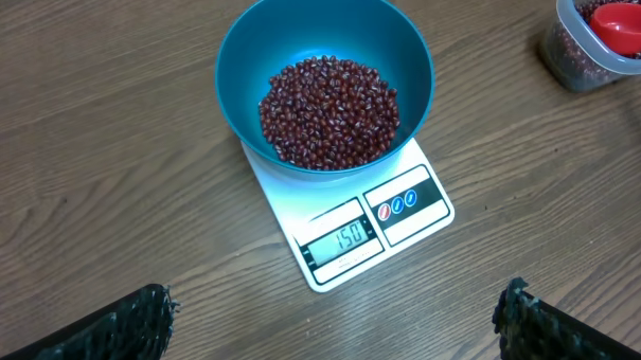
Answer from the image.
Find the left/right offset of the blue bowl at (301, 24) relative to the tips of the gripper. Report lengths in centimetres.
The TCP must translate sideways to align with the blue bowl at (301, 24), by 3.5 cm left.
Would lining up on the white scale at (353, 218) mean heading right? Answer yes or no.
yes
To have my jaws aim straight at the blue bowl at (301, 24), which way in my camera view: up or down?
In this camera frame, the fingers aim at the blue bowl at (301, 24) once they move up.
